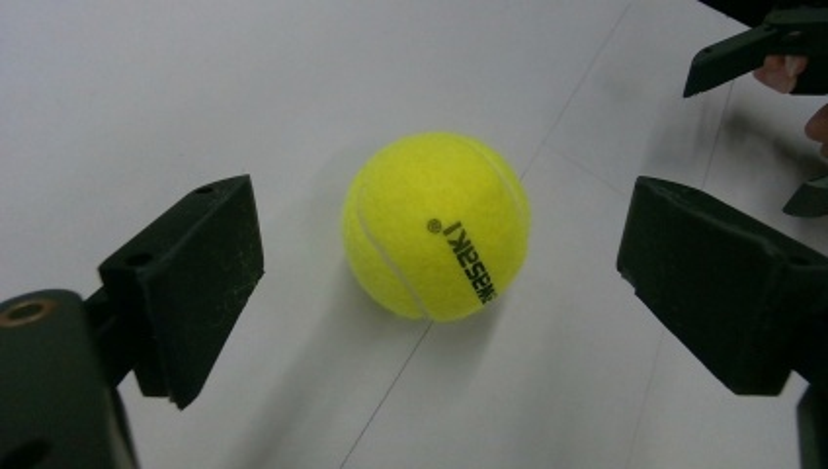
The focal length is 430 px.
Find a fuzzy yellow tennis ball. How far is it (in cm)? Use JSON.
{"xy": [436, 217], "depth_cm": 12.1}
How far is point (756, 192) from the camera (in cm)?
25.6
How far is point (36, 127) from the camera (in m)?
0.173
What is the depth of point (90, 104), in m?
0.183
